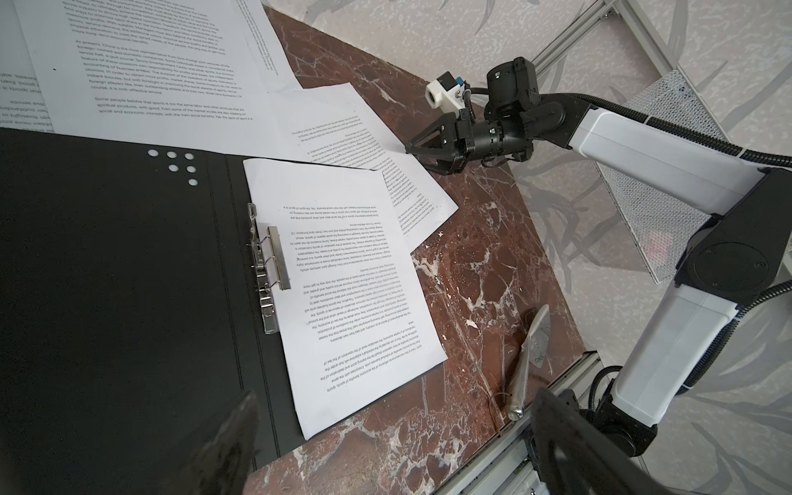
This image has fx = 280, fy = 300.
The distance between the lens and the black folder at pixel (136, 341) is 0.224m.
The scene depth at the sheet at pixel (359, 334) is 0.342m.
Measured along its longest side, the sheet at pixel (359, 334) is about 0.297m.
